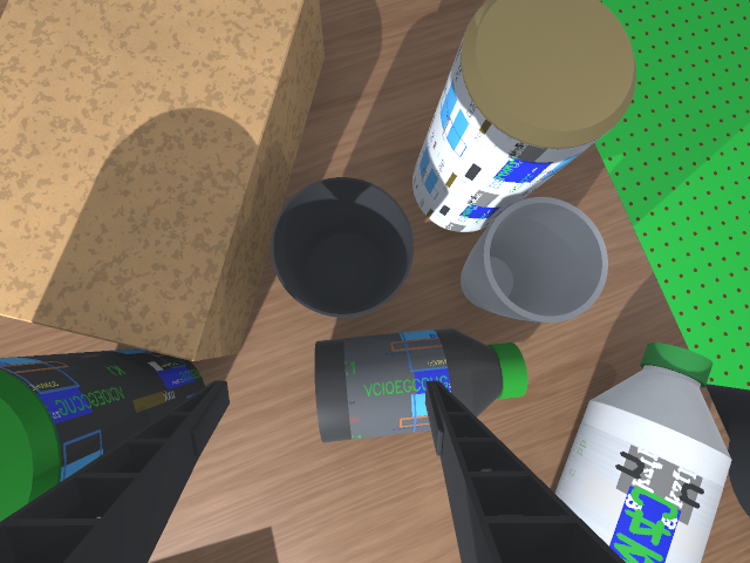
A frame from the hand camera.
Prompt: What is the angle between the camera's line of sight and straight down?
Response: 8 deg.

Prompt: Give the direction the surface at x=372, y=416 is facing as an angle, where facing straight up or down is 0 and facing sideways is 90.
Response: 27 deg.

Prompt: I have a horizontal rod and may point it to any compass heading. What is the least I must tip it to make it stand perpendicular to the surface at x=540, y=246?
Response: 9 deg.

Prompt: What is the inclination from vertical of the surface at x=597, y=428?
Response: 7 deg.

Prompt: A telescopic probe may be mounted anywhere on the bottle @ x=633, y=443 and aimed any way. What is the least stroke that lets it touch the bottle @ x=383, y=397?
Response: 1.6 inches.

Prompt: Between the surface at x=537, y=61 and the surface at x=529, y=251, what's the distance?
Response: 4.4 inches.

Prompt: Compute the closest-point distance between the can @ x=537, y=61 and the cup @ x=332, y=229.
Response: 1.2 inches.

